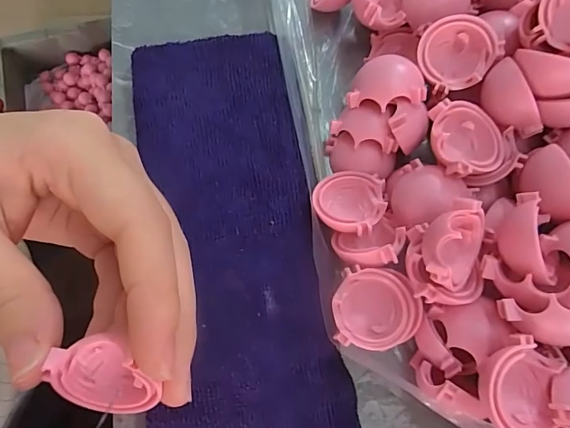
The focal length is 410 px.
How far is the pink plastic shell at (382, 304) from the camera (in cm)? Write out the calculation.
Edges: (332, 310), (423, 310)
Real size ≈ 3.6 cm
Size in pixels = 423 − 332 = 91 px
Distance from the camera = focal length × real size / size in pixels = 410 × 3.6 / 91 = 16.2 cm
